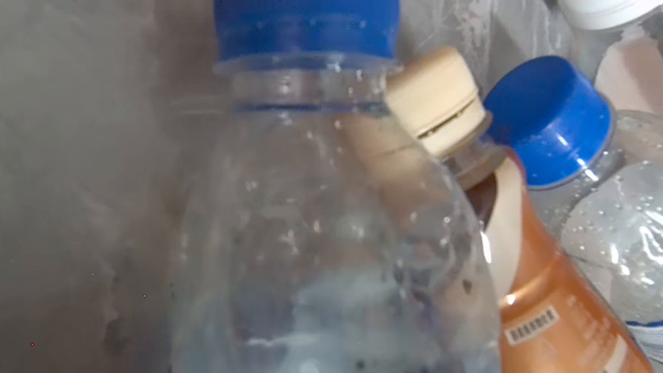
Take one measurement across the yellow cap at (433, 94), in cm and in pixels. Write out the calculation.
True size: about 2.0 cm
Edges: (412, 62), (464, 141)
Apparent size = sqrt((464 - 412)^2 + (141 - 62)^2) = 95 px
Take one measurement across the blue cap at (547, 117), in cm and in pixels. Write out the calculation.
True size: about 3.1 cm
Edges: (511, 71), (585, 166)
Apparent size = sqrt((585 - 511)^2 + (166 - 71)^2) = 120 px
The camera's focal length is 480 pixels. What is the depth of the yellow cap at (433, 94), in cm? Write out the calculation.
Distance from the camera = focal length * true size / apparent size = 480 * 2.0 / 95 = 10.1 cm
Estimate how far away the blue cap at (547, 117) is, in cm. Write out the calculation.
Distance from the camera = focal length * true size / apparent size = 480 * 3.1 / 120 = 12.4 cm
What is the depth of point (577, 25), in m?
0.156
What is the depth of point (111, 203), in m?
0.101
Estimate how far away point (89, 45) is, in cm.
9.7
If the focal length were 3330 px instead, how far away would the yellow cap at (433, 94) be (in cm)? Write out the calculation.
Distance from the camera = focal length * true size / apparent size = 3330 * 2.0 / 95 = 70.1 cm
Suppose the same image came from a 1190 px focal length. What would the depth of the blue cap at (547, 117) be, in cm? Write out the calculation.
Distance from the camera = focal length * true size / apparent size = 1190 * 3.1 / 120 = 30.7 cm
